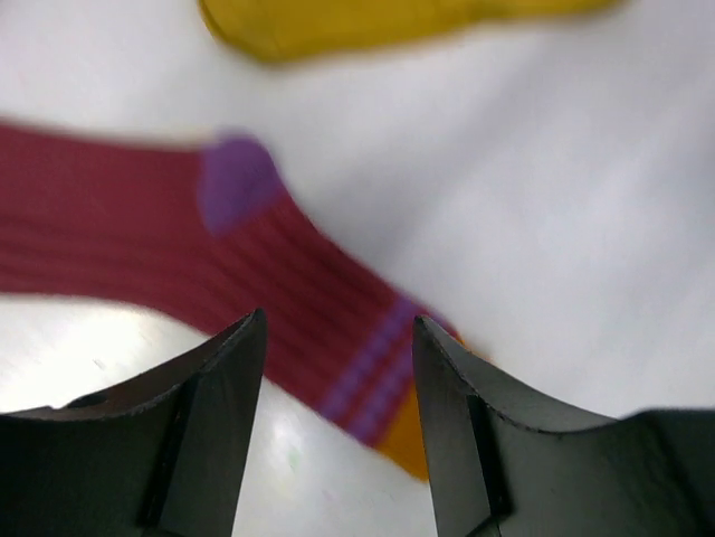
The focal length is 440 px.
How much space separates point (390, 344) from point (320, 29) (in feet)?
0.543

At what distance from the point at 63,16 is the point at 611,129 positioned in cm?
30.4

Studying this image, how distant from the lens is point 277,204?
22.0 cm

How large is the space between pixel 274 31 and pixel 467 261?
156 millimetres

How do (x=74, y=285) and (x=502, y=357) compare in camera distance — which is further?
(x=502, y=357)

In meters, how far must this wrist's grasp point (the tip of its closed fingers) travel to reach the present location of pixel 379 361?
0.090

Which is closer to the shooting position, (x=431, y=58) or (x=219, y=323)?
(x=219, y=323)

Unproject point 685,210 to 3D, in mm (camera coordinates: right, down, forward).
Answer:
(220, -40, 289)

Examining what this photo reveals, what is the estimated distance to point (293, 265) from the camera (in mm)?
220

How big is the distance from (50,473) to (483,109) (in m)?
0.255

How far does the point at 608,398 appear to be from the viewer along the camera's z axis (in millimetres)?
278

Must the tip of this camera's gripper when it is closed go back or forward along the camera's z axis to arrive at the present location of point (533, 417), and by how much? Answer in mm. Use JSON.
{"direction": "back", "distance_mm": 83}

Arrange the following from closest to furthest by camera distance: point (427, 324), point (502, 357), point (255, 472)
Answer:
point (427, 324) → point (255, 472) → point (502, 357)

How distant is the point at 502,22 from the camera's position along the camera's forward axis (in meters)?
0.251

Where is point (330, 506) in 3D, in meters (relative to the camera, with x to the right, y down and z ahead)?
(-0.014, 0.126, 0.234)

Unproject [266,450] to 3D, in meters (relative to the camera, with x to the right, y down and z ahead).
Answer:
(-0.046, 0.092, 0.225)

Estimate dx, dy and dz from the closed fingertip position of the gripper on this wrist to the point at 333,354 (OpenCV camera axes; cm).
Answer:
(-0.6, 2.5, 7.7)

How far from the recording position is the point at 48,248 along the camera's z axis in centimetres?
19.0

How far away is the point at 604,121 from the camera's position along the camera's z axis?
0.271m

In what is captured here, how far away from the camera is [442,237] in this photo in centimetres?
24.6

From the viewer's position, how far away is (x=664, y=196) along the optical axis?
0.284m

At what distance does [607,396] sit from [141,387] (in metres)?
0.286

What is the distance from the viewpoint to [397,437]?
236 millimetres

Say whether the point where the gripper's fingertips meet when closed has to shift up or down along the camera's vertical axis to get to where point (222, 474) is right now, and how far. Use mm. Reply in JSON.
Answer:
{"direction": "down", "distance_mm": 31}

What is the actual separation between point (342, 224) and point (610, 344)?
0.622 feet

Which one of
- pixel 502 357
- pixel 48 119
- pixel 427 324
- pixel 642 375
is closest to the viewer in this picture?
pixel 427 324

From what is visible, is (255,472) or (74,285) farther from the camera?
(255,472)
